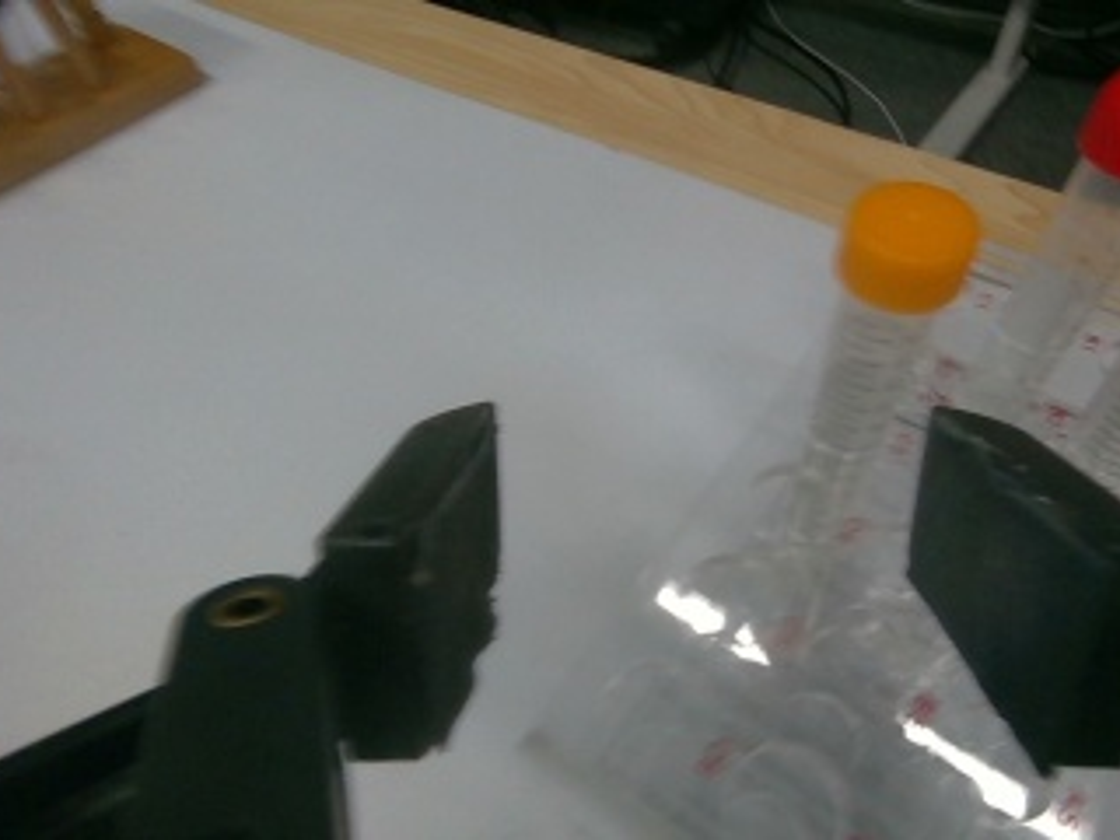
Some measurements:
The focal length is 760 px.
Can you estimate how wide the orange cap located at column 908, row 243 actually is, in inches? Roughly 0.7in
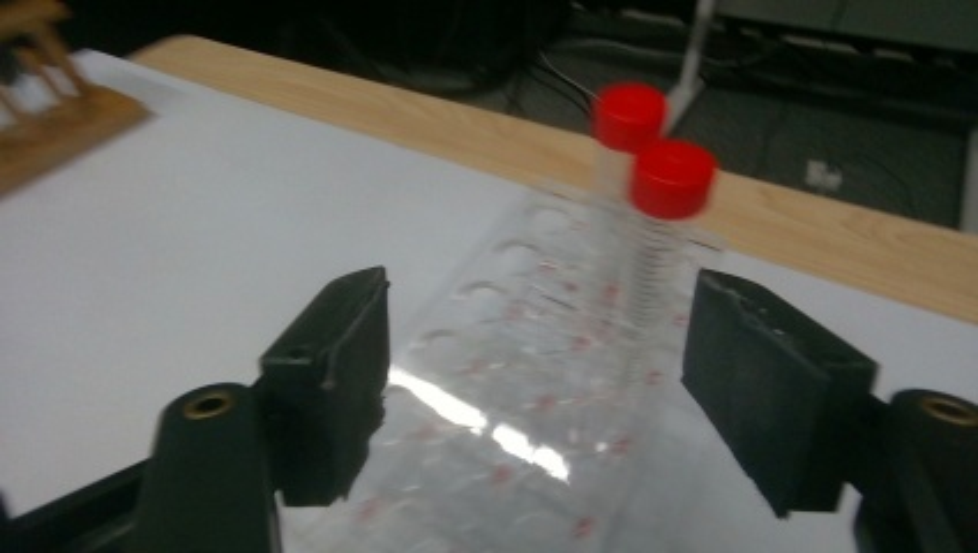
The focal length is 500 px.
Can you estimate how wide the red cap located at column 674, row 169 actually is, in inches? Roughly 0.7in
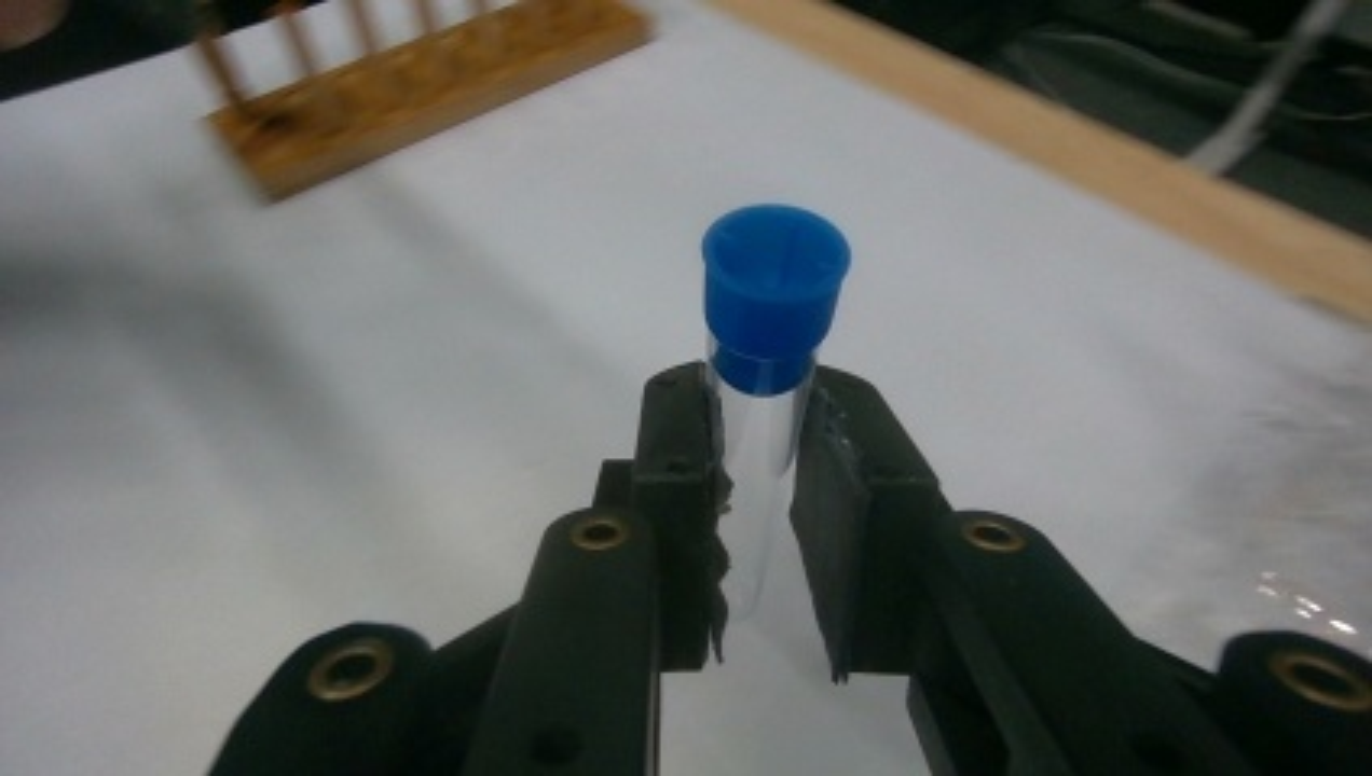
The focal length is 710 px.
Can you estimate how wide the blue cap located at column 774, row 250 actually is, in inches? Roughly 0.5in
